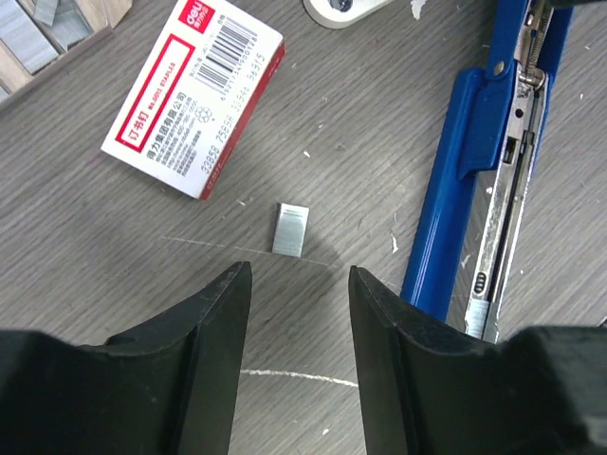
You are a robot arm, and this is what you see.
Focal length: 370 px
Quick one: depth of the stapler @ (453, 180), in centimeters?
Relative to the camera, the stapler @ (453, 180) sits at a depth of 16.6 cm.
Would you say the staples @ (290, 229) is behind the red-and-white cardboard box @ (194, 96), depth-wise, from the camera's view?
Yes
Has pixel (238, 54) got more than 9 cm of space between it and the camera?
Yes
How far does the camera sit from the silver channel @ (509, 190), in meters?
The camera is separated from the silver channel @ (509, 190) by 0.150 m.
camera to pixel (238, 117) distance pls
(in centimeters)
In this image, the depth of pixel (238, 117) is roughly 13.5 cm.
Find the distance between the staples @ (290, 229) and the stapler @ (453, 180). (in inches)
The vector from the staples @ (290, 229) to the stapler @ (453, 180) has a length of 3.0 in.
